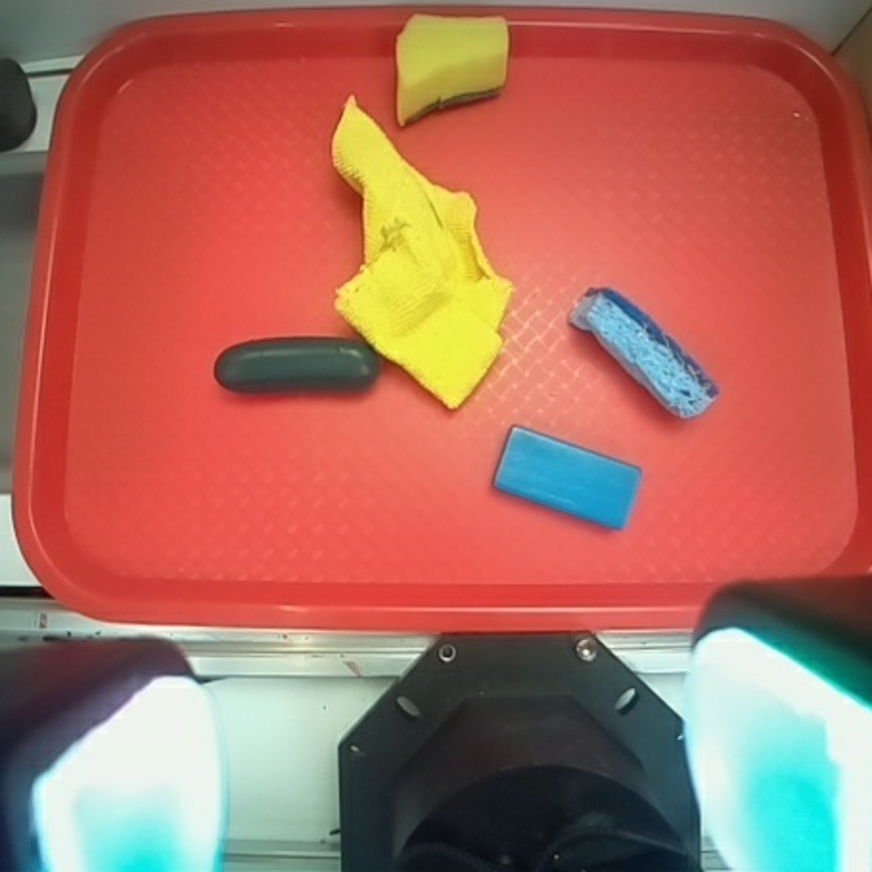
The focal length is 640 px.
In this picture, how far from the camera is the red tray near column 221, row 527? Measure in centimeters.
That's 28.5 cm.

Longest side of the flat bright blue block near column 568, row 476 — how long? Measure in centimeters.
Estimated 6.3 cm.

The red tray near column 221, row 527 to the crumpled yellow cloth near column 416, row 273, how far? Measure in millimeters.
That's roughly 144 mm.

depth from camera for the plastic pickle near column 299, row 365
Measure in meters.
It's roughly 0.277 m from the lens.

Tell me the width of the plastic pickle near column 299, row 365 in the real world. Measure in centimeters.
Something like 2.5 cm.

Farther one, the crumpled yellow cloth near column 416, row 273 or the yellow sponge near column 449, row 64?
It's the yellow sponge.

